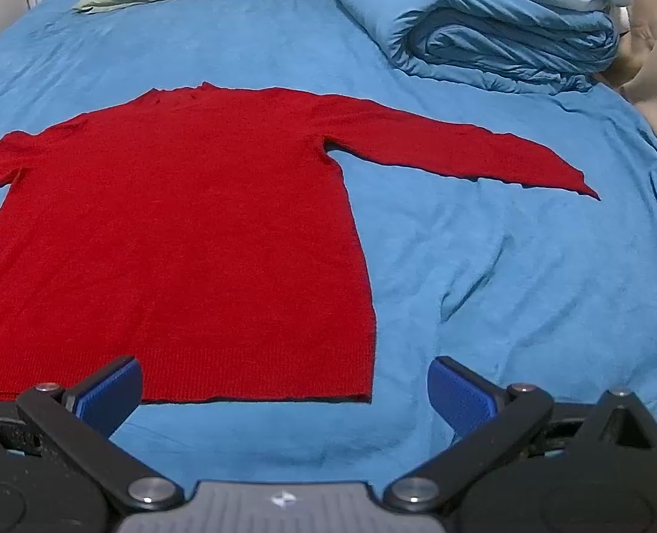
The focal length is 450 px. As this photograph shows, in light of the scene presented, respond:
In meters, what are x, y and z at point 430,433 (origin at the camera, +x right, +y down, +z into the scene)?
(0.083, 0.130, 0.330)

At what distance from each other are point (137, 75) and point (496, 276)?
2.486 feet

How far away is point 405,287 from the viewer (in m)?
0.432

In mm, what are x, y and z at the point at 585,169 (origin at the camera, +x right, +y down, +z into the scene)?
(429, -159, 643)

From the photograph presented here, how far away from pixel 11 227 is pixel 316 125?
0.438 m

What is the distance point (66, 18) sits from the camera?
1135mm

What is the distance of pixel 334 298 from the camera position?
410mm

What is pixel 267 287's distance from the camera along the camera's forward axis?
0.413 meters

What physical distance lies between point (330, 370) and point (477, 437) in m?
0.290

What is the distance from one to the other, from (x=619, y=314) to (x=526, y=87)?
56.7 centimetres

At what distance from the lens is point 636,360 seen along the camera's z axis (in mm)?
386

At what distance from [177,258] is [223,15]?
93.8cm

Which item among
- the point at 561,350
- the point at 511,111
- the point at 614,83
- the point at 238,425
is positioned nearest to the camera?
the point at 238,425

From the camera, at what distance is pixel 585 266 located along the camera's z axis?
48.0 cm

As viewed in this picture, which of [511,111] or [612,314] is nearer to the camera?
[612,314]

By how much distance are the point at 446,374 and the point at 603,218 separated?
0.578 meters

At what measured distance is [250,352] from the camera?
36.5 cm

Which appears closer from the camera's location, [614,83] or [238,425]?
[238,425]

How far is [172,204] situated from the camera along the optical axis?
1.605 feet

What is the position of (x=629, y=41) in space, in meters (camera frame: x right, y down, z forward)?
(0.792, -0.572, 0.852)

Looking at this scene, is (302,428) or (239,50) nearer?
(302,428)

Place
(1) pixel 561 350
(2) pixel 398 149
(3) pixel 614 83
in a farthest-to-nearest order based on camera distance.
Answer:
(3) pixel 614 83
(2) pixel 398 149
(1) pixel 561 350

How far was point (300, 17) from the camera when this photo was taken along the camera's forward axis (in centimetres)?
103.5
